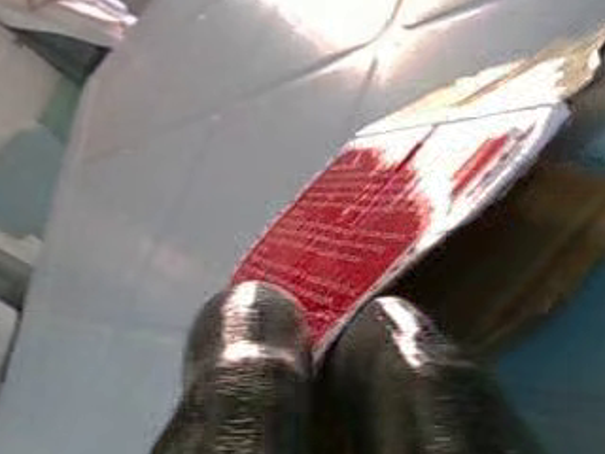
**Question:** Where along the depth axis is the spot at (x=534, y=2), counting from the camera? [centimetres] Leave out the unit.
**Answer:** 17.6

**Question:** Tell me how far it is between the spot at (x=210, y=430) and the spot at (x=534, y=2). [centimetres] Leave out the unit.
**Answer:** 14.2

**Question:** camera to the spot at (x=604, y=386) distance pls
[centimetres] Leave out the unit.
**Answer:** 10.5

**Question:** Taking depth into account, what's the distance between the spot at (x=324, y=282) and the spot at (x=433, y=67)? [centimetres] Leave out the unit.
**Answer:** 9.2

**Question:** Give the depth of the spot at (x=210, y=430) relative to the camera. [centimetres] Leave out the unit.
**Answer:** 6.6

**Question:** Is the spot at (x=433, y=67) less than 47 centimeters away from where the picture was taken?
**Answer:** Yep

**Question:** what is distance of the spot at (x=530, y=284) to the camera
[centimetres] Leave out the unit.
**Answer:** 11.6

